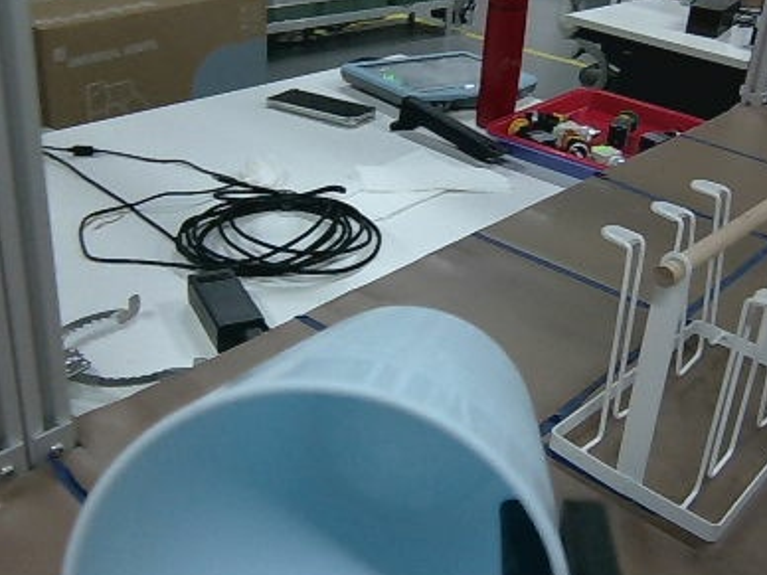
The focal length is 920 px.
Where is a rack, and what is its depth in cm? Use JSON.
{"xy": [659, 398], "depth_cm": 57.9}
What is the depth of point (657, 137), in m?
1.419
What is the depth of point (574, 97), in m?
1.551
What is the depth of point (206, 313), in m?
0.861
